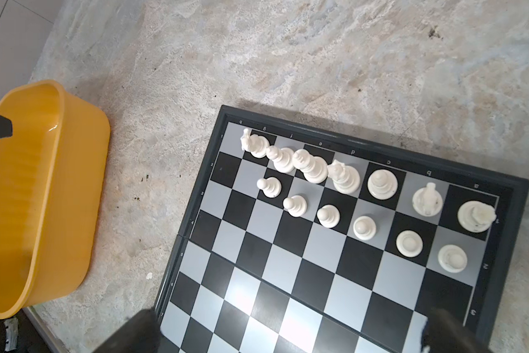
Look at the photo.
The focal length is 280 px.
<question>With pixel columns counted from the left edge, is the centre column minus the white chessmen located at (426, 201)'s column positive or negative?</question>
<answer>negative</answer>
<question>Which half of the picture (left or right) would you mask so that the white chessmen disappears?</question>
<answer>right</answer>
